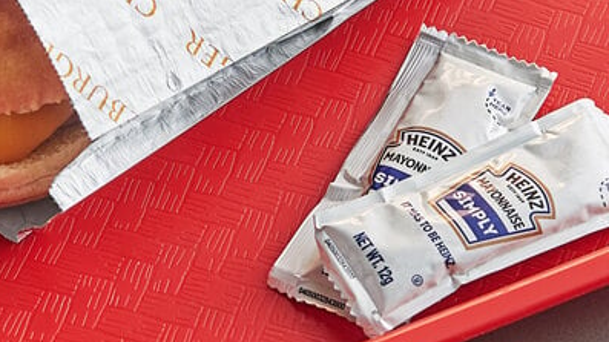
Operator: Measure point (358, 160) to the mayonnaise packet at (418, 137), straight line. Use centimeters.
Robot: 1.9 cm
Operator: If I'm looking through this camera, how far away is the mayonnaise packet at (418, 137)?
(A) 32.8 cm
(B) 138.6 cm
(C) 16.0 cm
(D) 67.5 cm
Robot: D
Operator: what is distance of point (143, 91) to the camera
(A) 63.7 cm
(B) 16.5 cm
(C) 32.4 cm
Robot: A
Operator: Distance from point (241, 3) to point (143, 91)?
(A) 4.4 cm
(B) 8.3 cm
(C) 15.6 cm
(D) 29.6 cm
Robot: A
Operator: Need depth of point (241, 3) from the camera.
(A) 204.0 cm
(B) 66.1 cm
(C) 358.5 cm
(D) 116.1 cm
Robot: B
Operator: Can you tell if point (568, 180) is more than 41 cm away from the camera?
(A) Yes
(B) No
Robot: A
